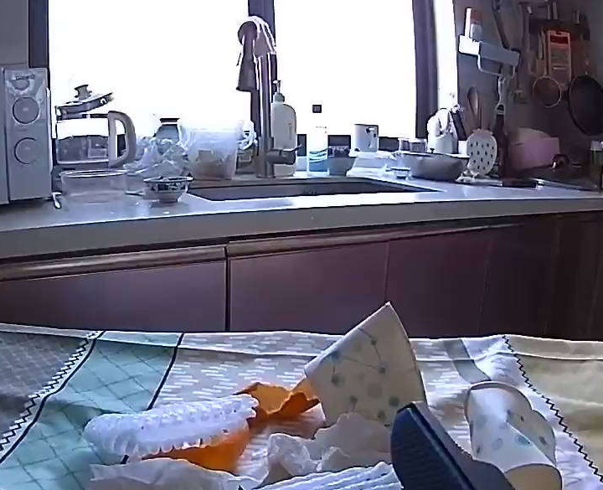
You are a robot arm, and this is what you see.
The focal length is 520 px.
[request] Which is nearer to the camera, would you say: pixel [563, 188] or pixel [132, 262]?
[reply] pixel [132, 262]
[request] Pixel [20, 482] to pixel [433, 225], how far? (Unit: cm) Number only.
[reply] 95.4
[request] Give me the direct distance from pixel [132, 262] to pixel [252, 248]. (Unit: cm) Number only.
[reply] 20.4
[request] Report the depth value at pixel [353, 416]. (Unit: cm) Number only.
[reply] 32.9
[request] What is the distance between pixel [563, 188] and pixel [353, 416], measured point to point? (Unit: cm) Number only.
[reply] 155.6
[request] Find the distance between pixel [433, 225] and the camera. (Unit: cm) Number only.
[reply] 107.9
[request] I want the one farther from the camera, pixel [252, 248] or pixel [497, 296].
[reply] pixel [497, 296]
